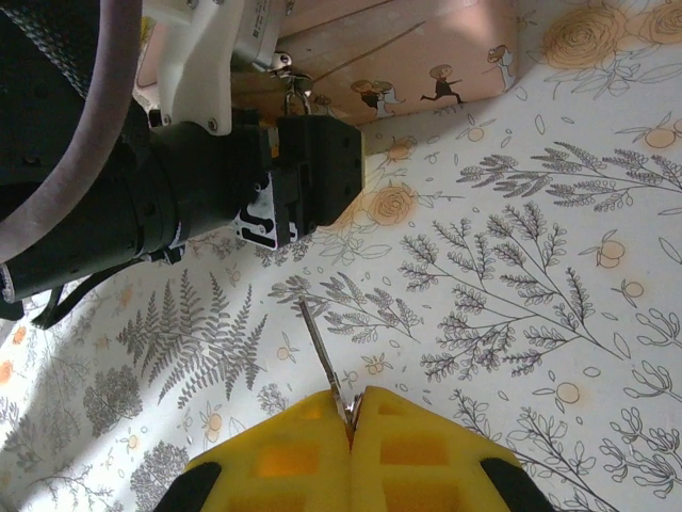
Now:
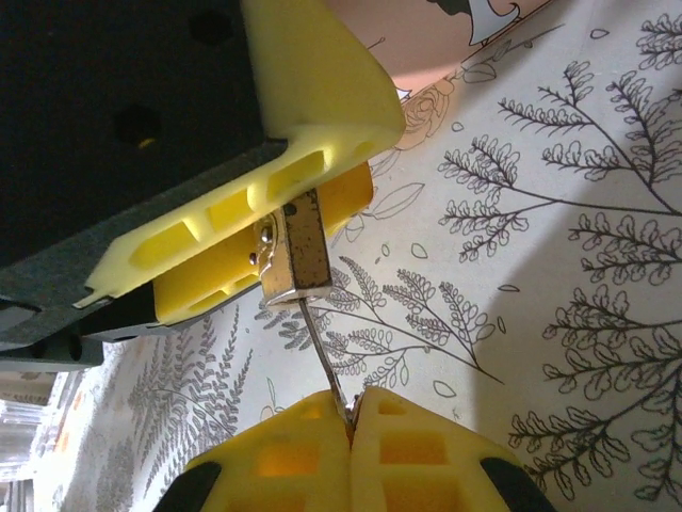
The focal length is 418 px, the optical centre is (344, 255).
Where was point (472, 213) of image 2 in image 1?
[414, 270]
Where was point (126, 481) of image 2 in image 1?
[129, 395]
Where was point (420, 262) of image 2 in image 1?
[386, 286]
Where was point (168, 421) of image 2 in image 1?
[180, 354]
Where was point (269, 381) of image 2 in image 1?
[283, 333]
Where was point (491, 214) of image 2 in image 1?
[423, 273]
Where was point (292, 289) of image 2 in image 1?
moved
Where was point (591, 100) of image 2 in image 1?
[468, 238]
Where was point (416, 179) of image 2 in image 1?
[387, 243]
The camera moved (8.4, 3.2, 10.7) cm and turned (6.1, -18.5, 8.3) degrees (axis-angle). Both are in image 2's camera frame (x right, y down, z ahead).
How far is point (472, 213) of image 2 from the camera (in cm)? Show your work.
Match in image 1: (414, 270)
Lens distortion: small
With the camera's turn undone = (414, 270) rotated by (-6.1, 18.5, -8.3) degrees = (573, 297)
Disparity in x = 573 − 472 = 101 px
Pixels from centre = 573 − 344 = 229 px
Depth = (focal length × move right − pixels from centre × move ahead) ÷ disparity = (418 × 8.4 − 229 × 10.7) ÷ 101 = (3511.2 − 2450.3) ÷ 101 = 1060.9 ÷ 101 = 10.5 cm
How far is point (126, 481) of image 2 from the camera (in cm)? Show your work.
Match in image 1: (129, 395)
Lens distortion: small
With the camera's turn undone = (129, 395) rotated by (-6.1, 18.5, -8.3) degrees = (298, 449)
Disparity in x = 298 − 126 = 172 px
Pixels from centre = 298 − 344 = -46 px
Depth = (focal length × move right − pixels from centre × move ahead) ÷ disparity = (418 × 8.4 − (-46) × 10.7) ÷ 172 = (3511.2 − (-492.2)) ÷ 172 = 4003.4 ÷ 172 = 23.3 cm
